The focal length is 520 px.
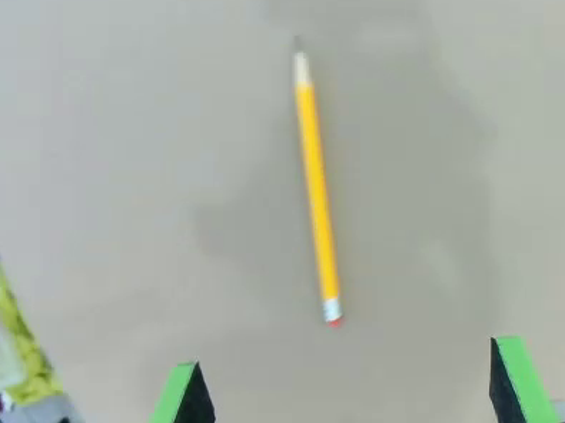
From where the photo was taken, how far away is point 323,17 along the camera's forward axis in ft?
0.84

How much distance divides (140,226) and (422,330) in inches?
7.02

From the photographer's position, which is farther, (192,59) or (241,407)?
(241,407)

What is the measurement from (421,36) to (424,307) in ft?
0.50

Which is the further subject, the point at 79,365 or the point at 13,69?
the point at 79,365

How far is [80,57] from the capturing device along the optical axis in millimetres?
286

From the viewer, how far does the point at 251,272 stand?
30.0cm

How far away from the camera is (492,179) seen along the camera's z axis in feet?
0.86

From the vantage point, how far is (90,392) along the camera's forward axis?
347 millimetres

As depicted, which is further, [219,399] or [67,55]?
[219,399]

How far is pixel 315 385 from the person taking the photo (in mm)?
313

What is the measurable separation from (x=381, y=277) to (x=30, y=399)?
58.54 inches

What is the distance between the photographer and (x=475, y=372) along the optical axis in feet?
0.96

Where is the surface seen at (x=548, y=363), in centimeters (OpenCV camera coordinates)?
(16.3, 9.5, 28.3)

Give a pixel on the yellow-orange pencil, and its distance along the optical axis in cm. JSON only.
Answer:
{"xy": [315, 195], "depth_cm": 27.5}

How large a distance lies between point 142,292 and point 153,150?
3.52 inches

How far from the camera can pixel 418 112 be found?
0.26 m

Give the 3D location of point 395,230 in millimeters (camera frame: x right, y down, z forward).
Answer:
(62, 11, 279)
